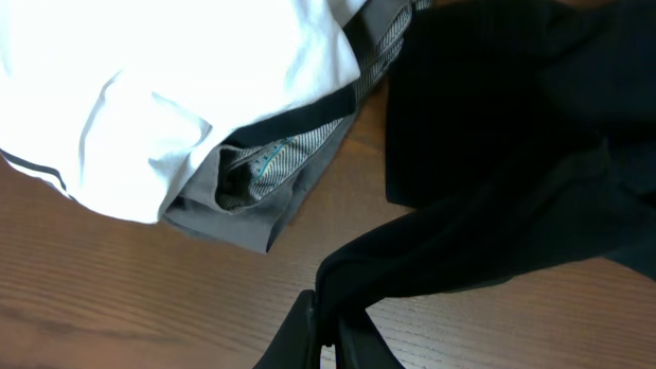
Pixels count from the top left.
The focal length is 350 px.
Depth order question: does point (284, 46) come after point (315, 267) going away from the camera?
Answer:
No
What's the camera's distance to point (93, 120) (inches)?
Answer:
Around 7 in
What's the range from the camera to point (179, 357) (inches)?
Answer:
Around 12 in
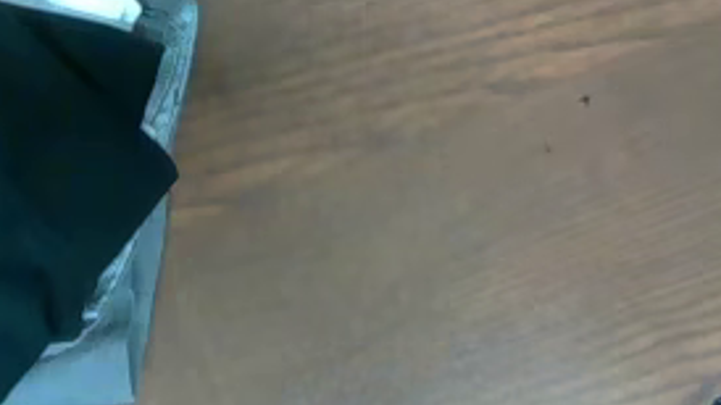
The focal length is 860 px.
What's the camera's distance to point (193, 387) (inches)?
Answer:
Around 18 in
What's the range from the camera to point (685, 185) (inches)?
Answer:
Around 19 in
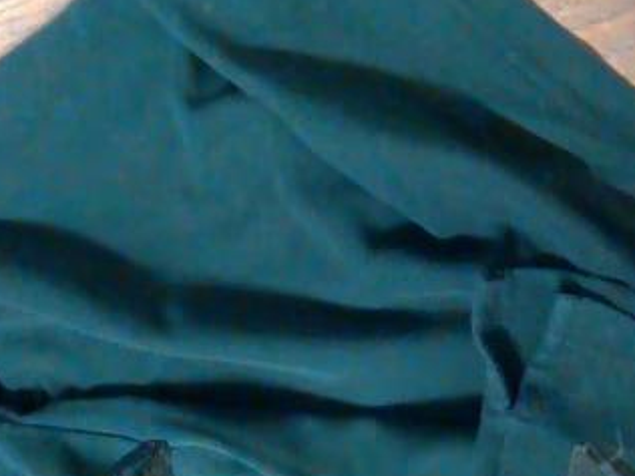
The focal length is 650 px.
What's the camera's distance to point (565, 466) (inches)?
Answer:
Around 9 in
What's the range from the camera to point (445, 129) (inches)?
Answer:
Around 9 in
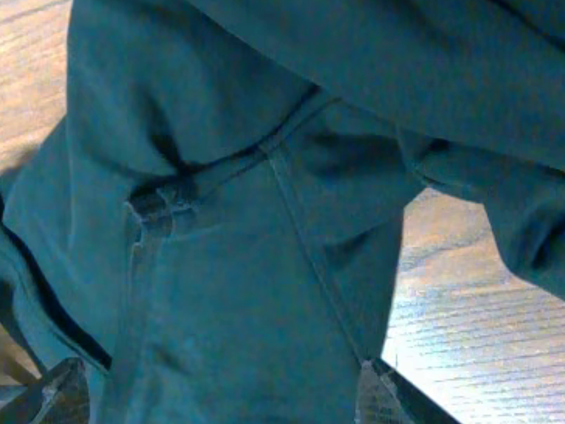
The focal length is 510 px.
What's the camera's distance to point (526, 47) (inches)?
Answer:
Around 9 in
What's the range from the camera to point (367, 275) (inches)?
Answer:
Around 10 in
